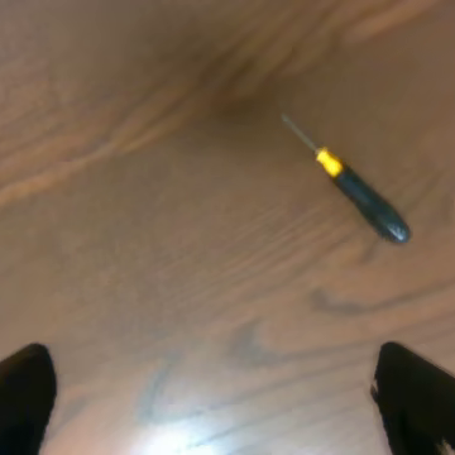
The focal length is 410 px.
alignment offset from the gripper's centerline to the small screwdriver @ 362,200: right by 5 inches, then down by 2 inches
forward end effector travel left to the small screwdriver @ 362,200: 10 inches
